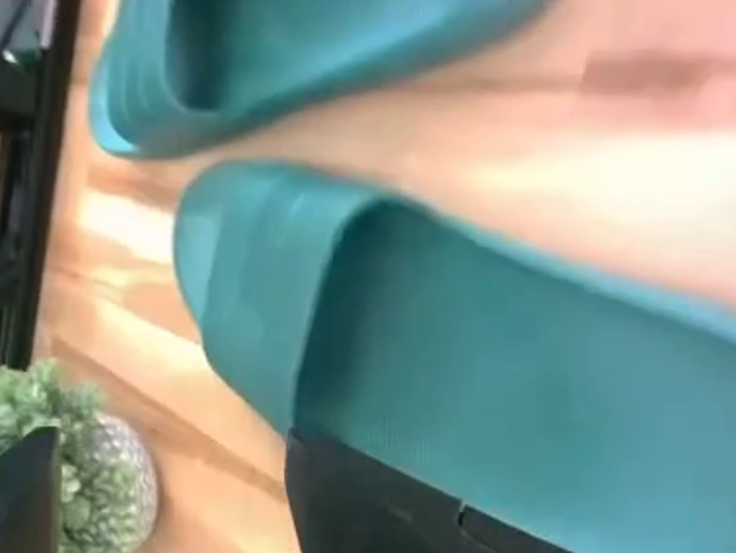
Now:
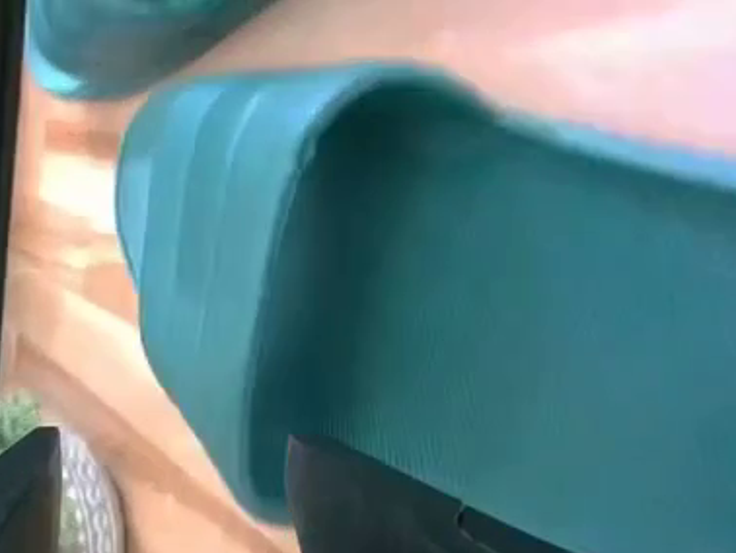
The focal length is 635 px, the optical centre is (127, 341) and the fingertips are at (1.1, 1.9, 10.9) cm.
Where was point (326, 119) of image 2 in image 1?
[350, 218]
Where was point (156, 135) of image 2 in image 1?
[215, 199]
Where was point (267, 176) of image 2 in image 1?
[313, 249]
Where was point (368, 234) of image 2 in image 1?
[368, 282]
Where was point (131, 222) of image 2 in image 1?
[187, 258]
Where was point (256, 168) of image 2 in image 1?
[304, 241]
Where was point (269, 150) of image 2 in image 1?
[314, 232]
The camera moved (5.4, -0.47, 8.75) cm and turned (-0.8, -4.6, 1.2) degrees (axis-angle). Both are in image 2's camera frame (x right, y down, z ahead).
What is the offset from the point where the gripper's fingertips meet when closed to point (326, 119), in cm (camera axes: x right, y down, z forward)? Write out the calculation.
Match in image 1: (350, 218)
Lens distortion: small
Corrected for the turn = (350, 218) rotated by (0.8, 4.6, -1.2) degrees = (407, 199)
Shift in x = 407 - 326 = 81 px
Pixels from centre = 407 - 127 = 280 px
Depth = (focal length * move right - pixels from centre * move ahead) / shift = (635 * 5.4 - 280 * 8.75) / 81 = (3429 - 2450) / 81 = 979 / 81 = 12.1 cm
Right of the camera = (x - centre x) * depth / focal length = (326 - 127) * 12.1 / 635 = 3.8 cm
Down from the camera = (y - centre y) * depth / focal length = (119 - 341) * 12.1 / 635 = -4.2 cm
From the fingertips = (right, down, depth) - fingertips = (3.8, -4.2, 12.1) - (1.1, 1.9, 10.9) = (2.7, -6.1, 1.2) cm
Between the fingers? no
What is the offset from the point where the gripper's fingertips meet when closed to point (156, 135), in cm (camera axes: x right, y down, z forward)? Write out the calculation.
Match in image 1: (215, 199)
Lens distortion: small
Corrected for the turn = (215, 199) rotated by (0.8, 4.6, -1.2) degrees = (265, 185)
Shift in x = 265 - 156 = 109 px
Pixels from centre = 265 - 127 = 138 px
Depth = (focal length * move right - pixels from centre * move ahead) / shift = (635 * 5.4 - 138 * 8.75) / 109 = (3429 - 1207.5) / 109 = 2221.5 / 109 = 20.4 cm
Right of the camera = (x - centre x) * depth / focal length = (156 - 127) * 20.4 / 635 = 0.9 cm
Down from the camera = (y - centre y) * depth / focal length = (135 - 341) * 20.4 / 635 = -6.6 cm
From the fingertips = (right, down, depth) - fingertips = (0.9, -6.6, 20.4) - (1.1, 1.9, 10.9) = (-0.2, -8.5, 9.5) cm
Between the fingers? no
